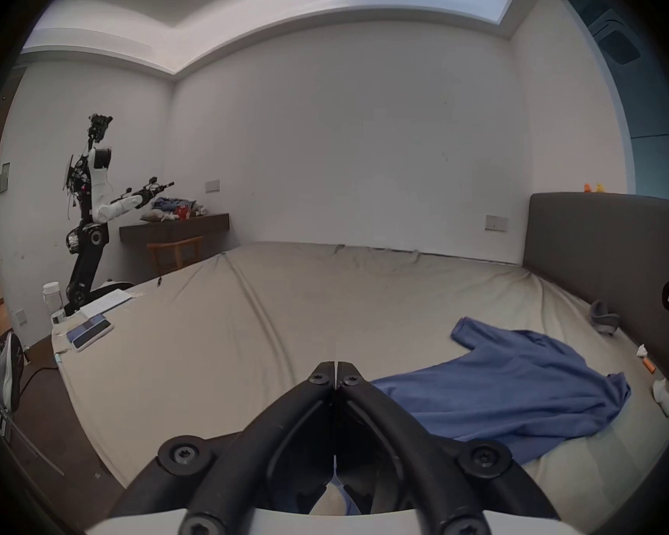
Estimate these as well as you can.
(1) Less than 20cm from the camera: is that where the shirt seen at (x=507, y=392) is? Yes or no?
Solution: no
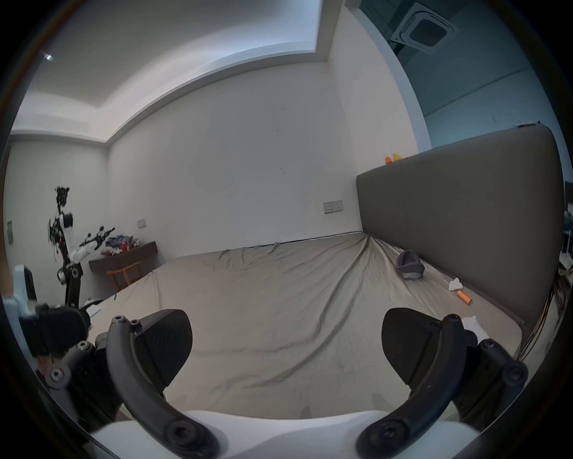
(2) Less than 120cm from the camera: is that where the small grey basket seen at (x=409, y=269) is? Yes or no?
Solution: yes
